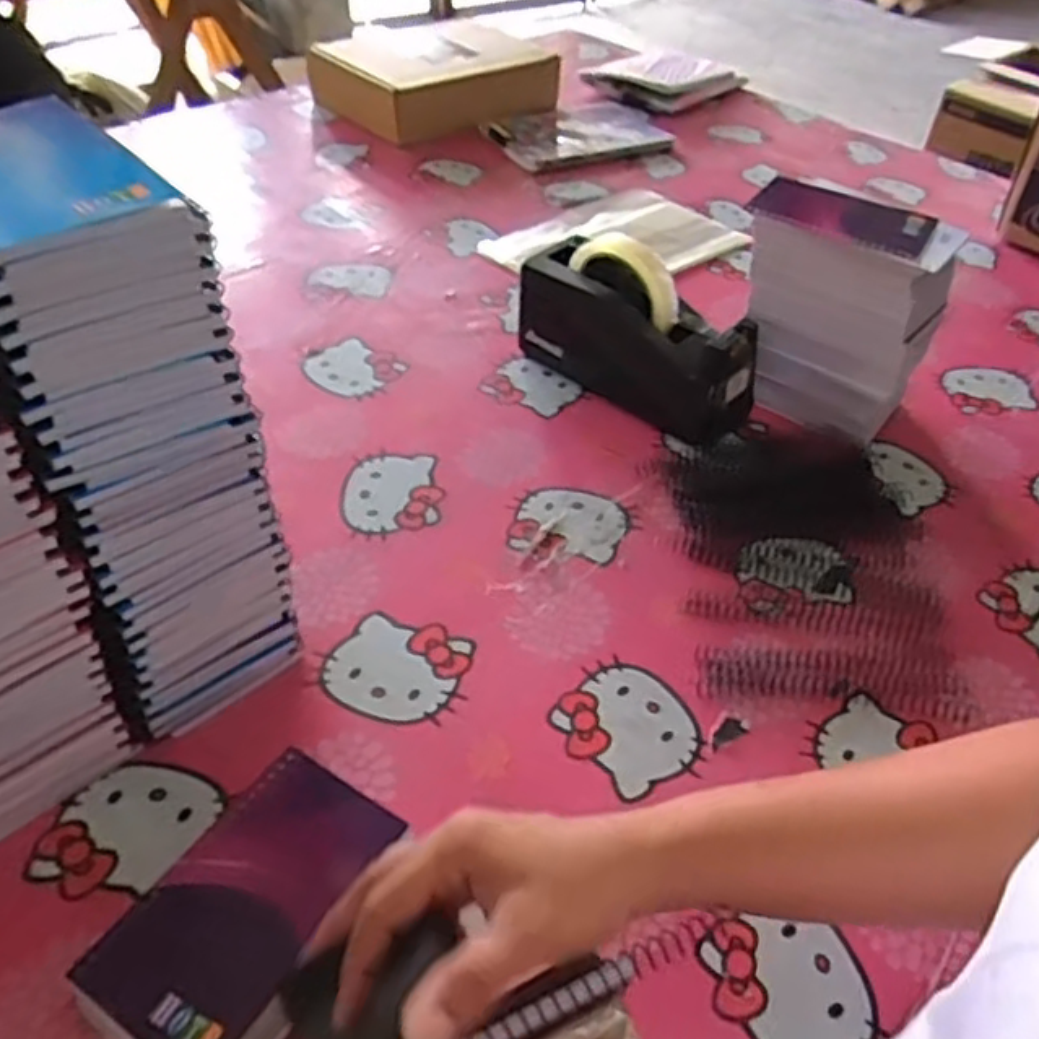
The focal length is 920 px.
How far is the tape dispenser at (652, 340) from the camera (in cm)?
75.7
